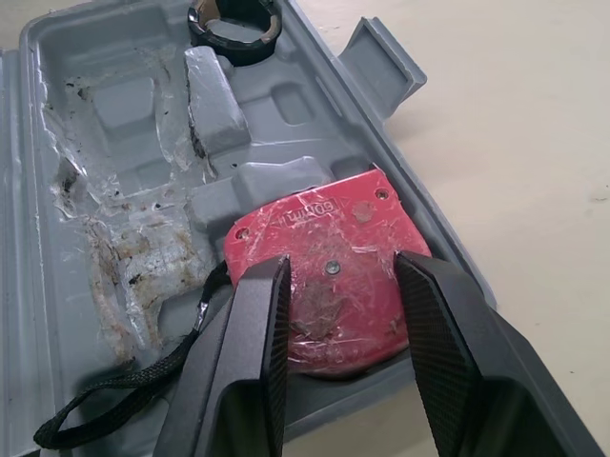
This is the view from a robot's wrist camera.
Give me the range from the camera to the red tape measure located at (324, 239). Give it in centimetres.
11.8 cm
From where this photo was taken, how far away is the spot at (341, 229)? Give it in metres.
0.120 m
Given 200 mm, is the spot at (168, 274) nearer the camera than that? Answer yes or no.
yes
